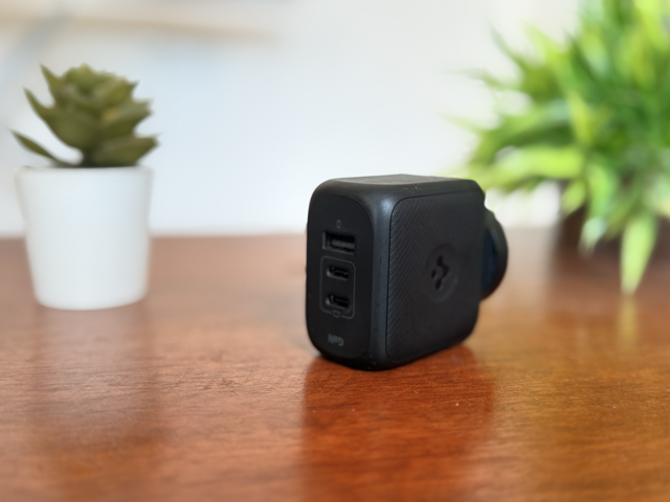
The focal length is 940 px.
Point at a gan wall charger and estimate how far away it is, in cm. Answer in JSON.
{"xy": [398, 267], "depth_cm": 31.3}
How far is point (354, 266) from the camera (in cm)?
31.7
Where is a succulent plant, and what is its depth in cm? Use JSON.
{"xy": [92, 118], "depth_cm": 38.6}
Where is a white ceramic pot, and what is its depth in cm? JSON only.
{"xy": [86, 234], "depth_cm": 38.6}
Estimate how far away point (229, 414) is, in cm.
29.2
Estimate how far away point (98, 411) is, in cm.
29.3
